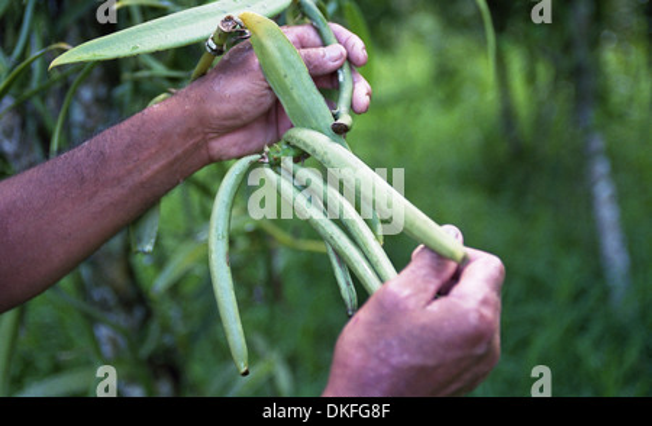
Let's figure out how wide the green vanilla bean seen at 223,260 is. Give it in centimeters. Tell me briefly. Around 1.5 cm across.
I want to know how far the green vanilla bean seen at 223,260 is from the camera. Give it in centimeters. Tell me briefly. I'd say 74.4 cm.
